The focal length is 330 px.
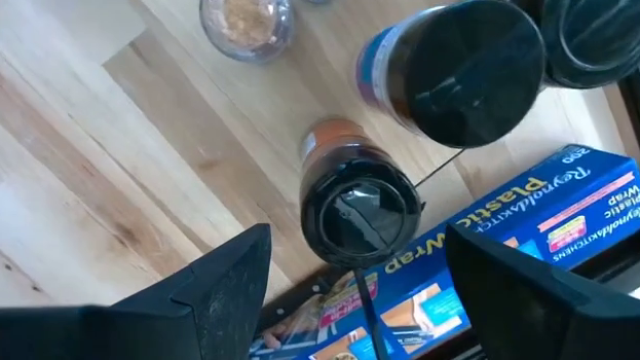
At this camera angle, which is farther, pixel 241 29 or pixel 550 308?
pixel 241 29

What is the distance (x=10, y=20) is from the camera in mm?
224

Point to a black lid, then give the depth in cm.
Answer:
(360, 216), 11.9 cm

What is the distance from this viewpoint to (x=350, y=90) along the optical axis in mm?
250

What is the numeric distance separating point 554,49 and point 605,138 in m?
0.238

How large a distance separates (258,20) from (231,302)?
0.376ft

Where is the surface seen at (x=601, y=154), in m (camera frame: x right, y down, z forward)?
(0.211, -0.019, 0.241)

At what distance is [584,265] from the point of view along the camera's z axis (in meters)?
0.293

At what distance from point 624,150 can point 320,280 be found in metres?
0.286

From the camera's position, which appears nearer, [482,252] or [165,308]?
[165,308]

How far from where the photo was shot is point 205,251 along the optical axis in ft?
0.943

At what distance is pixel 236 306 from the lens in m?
0.078

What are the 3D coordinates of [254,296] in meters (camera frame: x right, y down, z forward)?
(-0.018, 0.031, 0.090)

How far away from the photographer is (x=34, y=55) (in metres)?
0.231

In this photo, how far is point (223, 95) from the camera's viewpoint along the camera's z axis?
24.6cm

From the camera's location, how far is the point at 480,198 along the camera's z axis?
28.4 cm

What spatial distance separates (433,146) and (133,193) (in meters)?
0.243

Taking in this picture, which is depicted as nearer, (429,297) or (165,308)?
(165,308)
